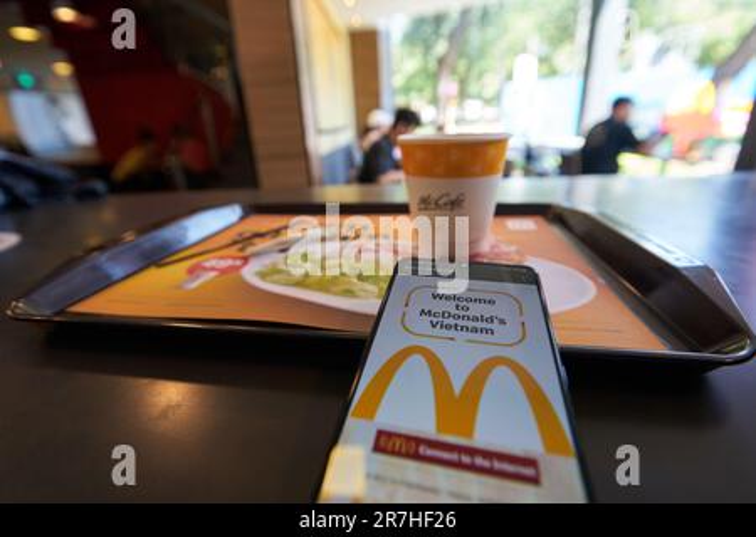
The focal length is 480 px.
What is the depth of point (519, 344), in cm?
20.0
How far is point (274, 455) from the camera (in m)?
0.20
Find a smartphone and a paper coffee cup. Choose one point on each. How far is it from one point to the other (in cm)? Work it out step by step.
Smartphone: at (457, 398), depth ≈ 18.7 cm
Paper coffee cup: at (456, 180), depth ≈ 30.2 cm
Offset in the image plane ≈ 10.8 cm
Depth offset = 30.2 - 18.7 = 11.5 cm
Total distance = sqrt(offset in the image plane^2 + depth offset^2) = sqrt(10.8^2 + 11.5^2) = 15.8 cm
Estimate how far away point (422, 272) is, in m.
0.23
